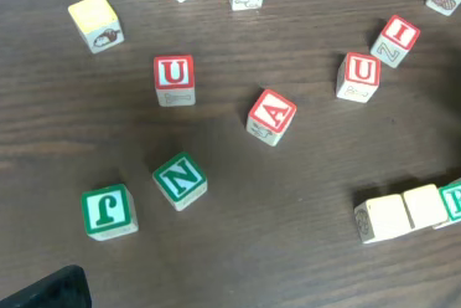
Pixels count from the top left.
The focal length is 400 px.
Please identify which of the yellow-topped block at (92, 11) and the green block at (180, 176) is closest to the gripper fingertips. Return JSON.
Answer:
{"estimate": "green block"}
